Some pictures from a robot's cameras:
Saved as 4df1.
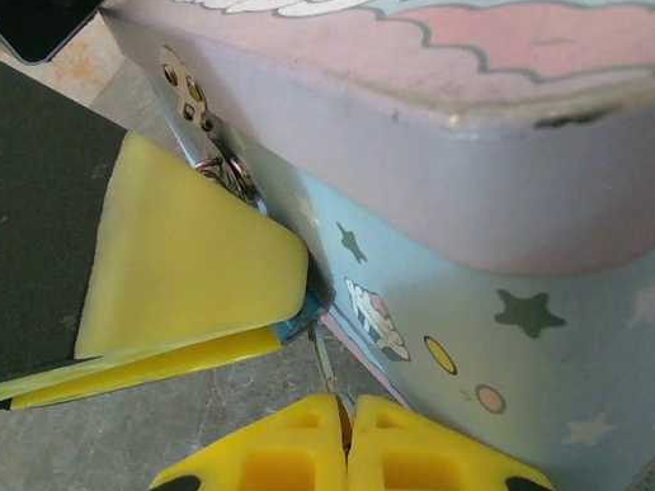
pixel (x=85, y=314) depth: 7.4 cm
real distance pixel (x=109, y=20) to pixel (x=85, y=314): 10.0 cm
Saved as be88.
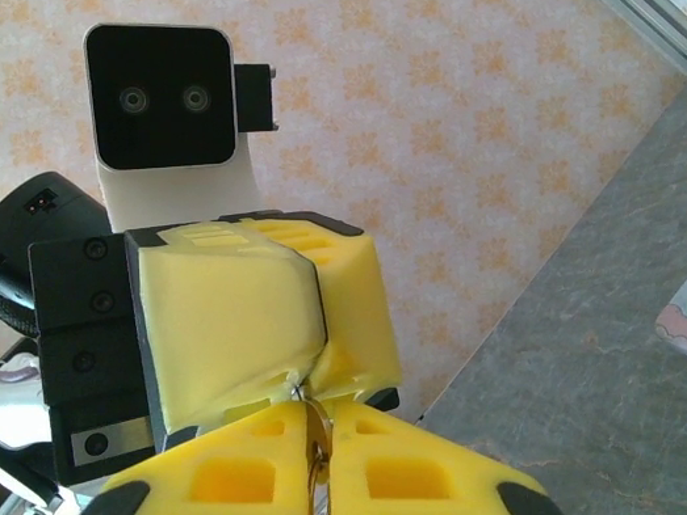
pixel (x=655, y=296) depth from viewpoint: 48.4 cm
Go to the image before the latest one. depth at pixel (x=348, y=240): 7.4 cm
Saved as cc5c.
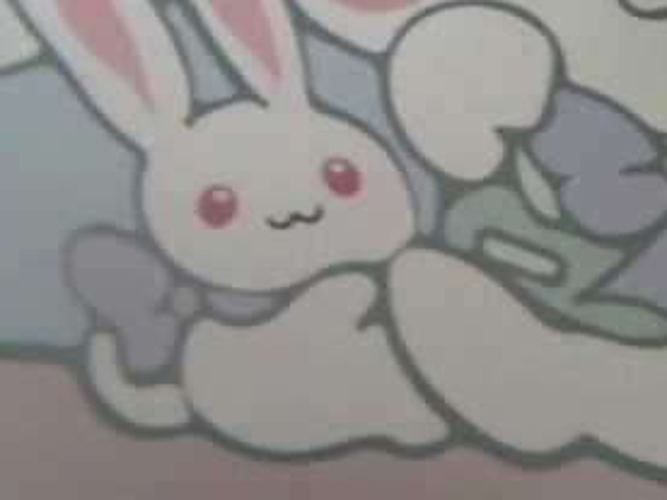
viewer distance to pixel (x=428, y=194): 5.4 cm
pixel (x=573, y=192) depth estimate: 5.4 cm
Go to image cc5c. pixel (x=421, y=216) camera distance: 5.4 cm
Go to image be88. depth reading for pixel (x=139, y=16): 67.1 cm
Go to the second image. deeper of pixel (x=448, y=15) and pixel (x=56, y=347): pixel (x=448, y=15)
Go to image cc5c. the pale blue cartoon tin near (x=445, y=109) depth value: 5.5 cm
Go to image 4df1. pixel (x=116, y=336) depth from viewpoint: 7.4 cm
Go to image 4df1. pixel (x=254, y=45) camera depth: 6.4 cm
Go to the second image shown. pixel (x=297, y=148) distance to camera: 71.5 cm
